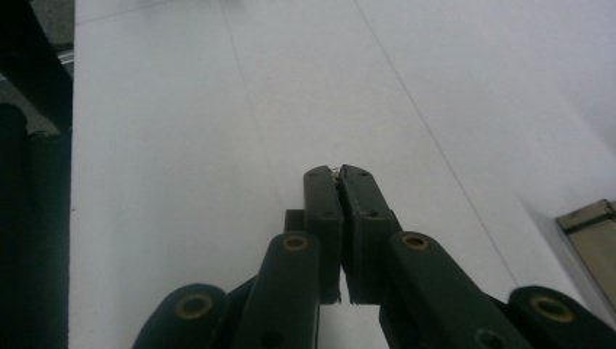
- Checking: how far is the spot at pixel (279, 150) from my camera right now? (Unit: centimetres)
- Roughly 17.7 cm from the viewpoint.
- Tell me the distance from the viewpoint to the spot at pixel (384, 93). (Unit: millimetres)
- The depth is 189 mm.
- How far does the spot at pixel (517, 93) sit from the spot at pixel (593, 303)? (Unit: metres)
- Around 0.114 m.
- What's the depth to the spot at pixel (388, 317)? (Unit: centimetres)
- That's 7.2 cm.
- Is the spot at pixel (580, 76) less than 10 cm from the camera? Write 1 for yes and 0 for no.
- 0
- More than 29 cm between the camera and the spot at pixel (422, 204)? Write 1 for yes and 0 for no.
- 0
